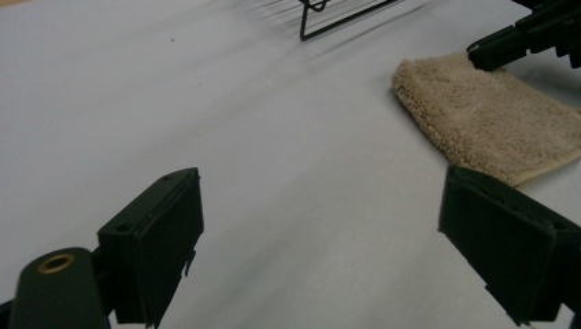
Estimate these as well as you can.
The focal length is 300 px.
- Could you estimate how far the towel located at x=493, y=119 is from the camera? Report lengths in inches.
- Approximately 9.1in.
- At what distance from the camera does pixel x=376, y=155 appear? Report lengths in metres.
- Somewhere near 0.214m.
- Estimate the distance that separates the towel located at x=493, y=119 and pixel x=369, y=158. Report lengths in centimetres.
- They're about 10.9cm apart.
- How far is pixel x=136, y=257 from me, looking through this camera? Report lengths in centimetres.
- About 6.3cm from the camera.
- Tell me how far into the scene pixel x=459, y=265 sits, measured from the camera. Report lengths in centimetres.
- 17.4cm or so.
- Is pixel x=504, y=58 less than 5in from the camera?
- No.
